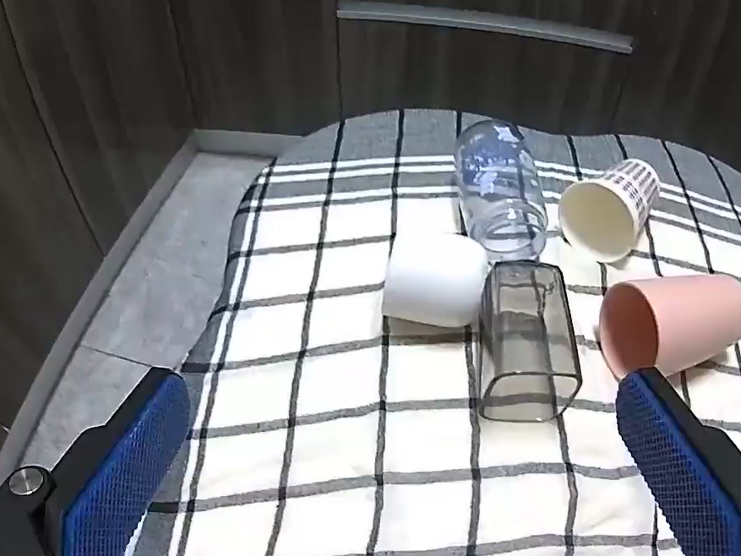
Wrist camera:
Q1. To close the gap between the white cup at 433,281 and the patterned paper cup at 607,208 by moving only the patterned paper cup at 607,208, which way should the arm slide it in the image, left or right?
A1. Left

Q2. Gust hitting the patterned paper cup at 607,208 on its outward-facing side: would it move right or left in the photo?
A2. Left

Q3. Knock the white cup at 433,281 into the pink cup at 676,322: which way does the pink cup at 676,322 go on camera, right or left?
A3. Right

